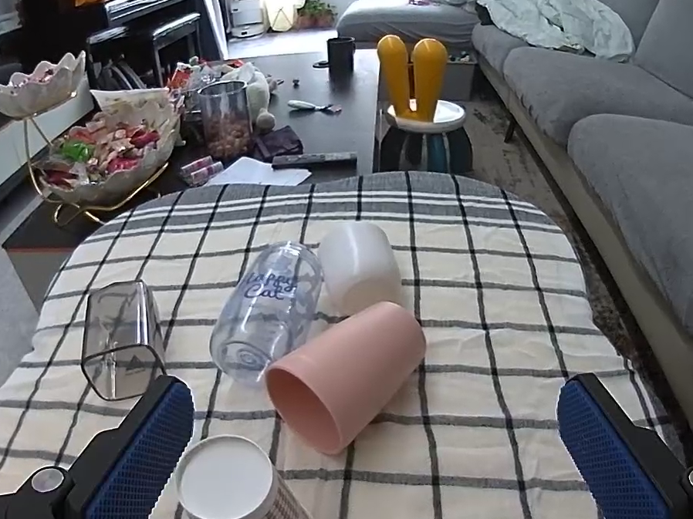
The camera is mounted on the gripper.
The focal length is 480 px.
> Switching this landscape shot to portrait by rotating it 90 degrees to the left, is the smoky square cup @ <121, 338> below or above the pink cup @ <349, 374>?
Below
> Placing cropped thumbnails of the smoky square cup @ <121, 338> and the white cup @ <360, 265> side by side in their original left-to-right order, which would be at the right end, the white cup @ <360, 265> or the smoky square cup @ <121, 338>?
The white cup
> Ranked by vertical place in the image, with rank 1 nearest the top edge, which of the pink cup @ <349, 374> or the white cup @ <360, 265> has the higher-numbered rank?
The pink cup
